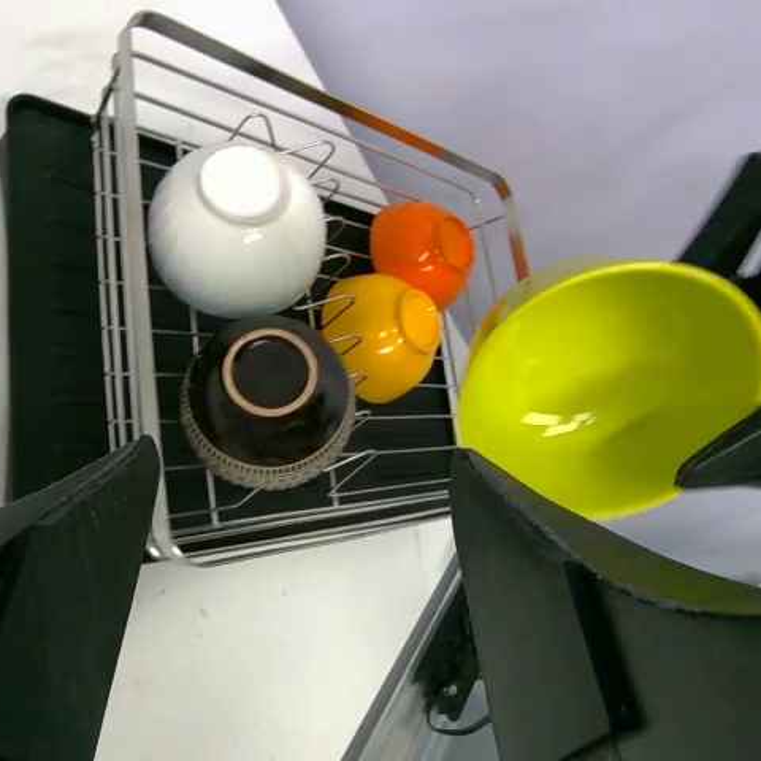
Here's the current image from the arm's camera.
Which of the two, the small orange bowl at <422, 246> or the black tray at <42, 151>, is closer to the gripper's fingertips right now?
black tray
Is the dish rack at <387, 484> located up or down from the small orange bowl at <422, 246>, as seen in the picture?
down
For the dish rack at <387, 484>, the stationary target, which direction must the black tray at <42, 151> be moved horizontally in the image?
right
